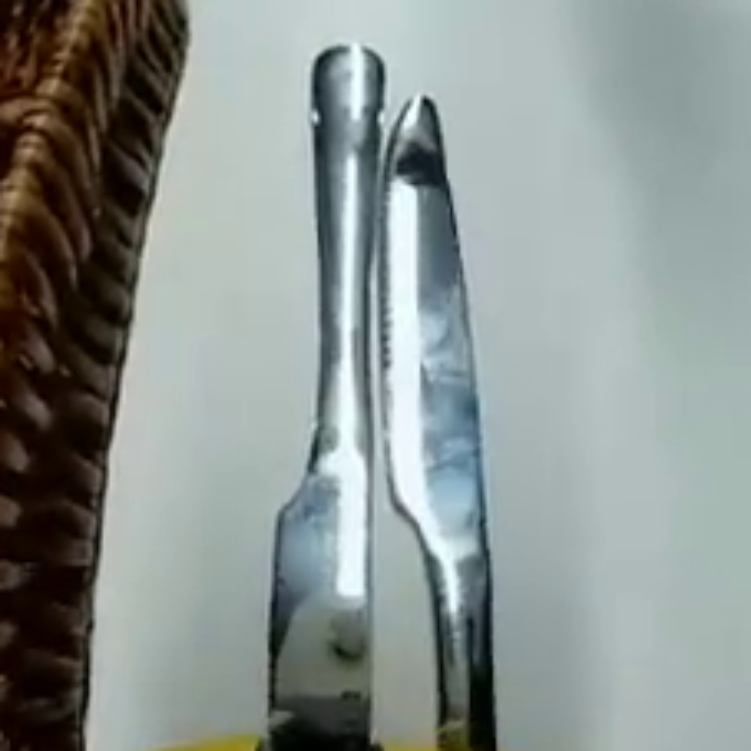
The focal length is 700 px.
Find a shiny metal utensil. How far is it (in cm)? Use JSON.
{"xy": [431, 378], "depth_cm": 13.8}
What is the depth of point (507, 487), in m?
0.131
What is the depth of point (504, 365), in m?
0.140
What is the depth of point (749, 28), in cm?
18.0
